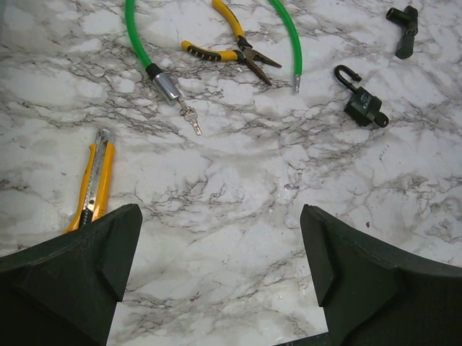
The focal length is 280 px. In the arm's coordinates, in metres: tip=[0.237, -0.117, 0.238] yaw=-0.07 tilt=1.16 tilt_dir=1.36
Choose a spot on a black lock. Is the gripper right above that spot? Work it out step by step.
Black lock: at (363, 106)
Going straight down, the gripper lands at: (173, 236)
Error right in the image ≈ 0.298 m
Error up in the image ≈ 0.214 m
Image right, in the arm's axes = (cos(yaw), sin(yaw)) = (cos(-0.07), sin(-0.07)) = (0.998, -0.070)
Image up, in the arm's axes = (-sin(yaw), cos(yaw)) = (0.070, 0.998)
Move = error right × image right + error up × image up = 0.298 × (0.998, -0.070) + 0.214 × (0.070, 0.998) = (0.312, 0.193) m
Target = tip + move = (0.237, -0.117) + (0.312, 0.193) = (0.549, 0.076) m
Length of the move = √(0.312² + 0.193²) = 0.367 m
Lined up (within 0.02 m)? 0.367 ≥ 0.02, so no
